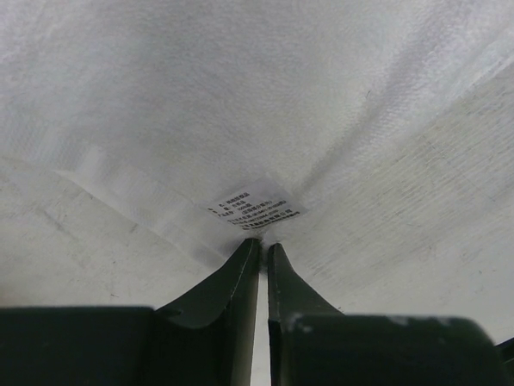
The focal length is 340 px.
What's the forward offset of the label at (256, 209) from the fingertips along the tool axis, in meters? A rough figure will do. Number only.
Answer:
0.01
